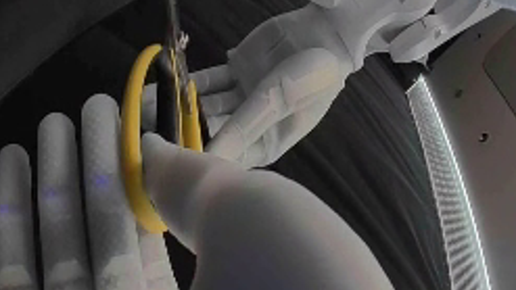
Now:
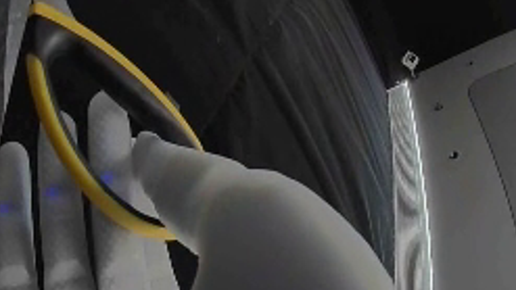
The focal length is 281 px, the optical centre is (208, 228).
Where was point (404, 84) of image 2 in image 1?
[420, 80]
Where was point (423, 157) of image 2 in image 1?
[453, 149]
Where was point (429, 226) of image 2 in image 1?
[473, 215]
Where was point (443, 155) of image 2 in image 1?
[473, 141]
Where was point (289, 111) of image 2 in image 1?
[321, 169]
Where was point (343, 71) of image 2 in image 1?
[361, 99]
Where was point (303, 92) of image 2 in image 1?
[330, 143]
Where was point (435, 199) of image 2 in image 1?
[473, 187]
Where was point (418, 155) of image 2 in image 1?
[449, 148]
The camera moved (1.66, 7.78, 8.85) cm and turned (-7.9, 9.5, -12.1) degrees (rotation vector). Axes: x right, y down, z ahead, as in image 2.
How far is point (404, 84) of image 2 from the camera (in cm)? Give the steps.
In image 1: (420, 80)
Lens distortion: too large to triangulate
Depth ≈ 209.3 cm
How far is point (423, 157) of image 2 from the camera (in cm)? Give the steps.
In image 1: (453, 149)
Lens distortion: too large to triangulate
Depth ≈ 164.6 cm
